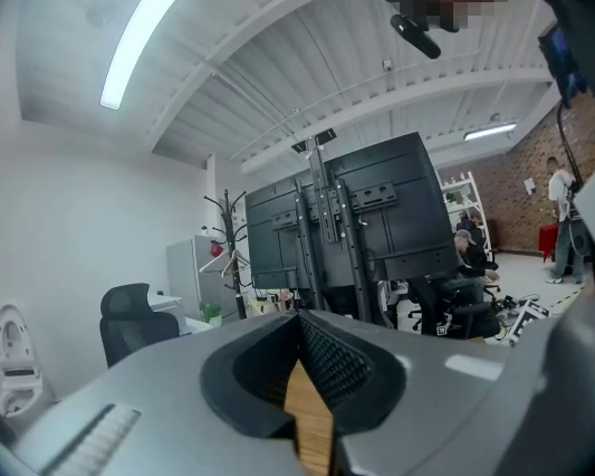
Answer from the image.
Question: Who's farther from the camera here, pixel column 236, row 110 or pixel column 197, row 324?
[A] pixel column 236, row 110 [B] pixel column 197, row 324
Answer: [A] pixel column 236, row 110

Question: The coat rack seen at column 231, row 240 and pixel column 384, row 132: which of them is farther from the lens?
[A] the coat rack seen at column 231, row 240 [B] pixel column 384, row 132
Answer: [B] pixel column 384, row 132

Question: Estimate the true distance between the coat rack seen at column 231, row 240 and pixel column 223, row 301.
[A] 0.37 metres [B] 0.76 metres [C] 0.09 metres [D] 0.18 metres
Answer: [B] 0.76 metres

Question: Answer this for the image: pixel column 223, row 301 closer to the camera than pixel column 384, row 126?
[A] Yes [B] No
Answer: [A] Yes

